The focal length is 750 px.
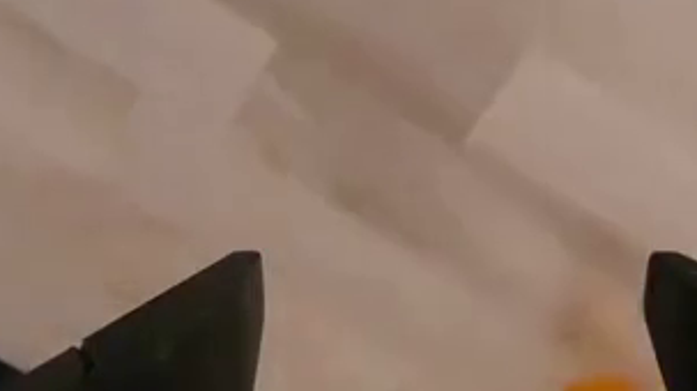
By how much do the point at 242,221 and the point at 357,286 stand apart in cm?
5.4

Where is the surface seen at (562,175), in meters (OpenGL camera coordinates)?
(0.082, 0.008, -0.282)

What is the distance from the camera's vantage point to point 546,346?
1.014 ft

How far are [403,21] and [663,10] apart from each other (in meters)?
0.092

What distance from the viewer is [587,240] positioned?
0.290m

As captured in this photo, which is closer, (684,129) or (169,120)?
(684,129)

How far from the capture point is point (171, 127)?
0.298 metres

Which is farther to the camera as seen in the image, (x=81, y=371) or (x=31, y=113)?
(x=31, y=113)

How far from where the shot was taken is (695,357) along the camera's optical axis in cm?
9.2

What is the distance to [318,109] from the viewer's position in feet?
0.939

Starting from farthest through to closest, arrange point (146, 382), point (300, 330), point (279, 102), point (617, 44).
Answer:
1. point (300, 330)
2. point (279, 102)
3. point (617, 44)
4. point (146, 382)

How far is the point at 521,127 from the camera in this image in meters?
0.278

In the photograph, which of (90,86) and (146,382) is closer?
(146,382)

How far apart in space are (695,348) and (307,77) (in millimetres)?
209

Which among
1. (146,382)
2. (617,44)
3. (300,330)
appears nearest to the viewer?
(146,382)

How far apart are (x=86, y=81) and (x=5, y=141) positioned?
0.045 metres

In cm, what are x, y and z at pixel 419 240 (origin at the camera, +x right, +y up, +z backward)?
(2.9, -1.8, -30.0)

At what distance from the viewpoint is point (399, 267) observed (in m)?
0.306

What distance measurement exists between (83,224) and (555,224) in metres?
0.192

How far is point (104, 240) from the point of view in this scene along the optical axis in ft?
1.051

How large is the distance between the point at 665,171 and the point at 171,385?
24.4cm

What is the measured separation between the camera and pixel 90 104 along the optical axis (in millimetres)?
299

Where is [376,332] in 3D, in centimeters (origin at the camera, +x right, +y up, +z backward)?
(1.2, -5.7, -31.8)
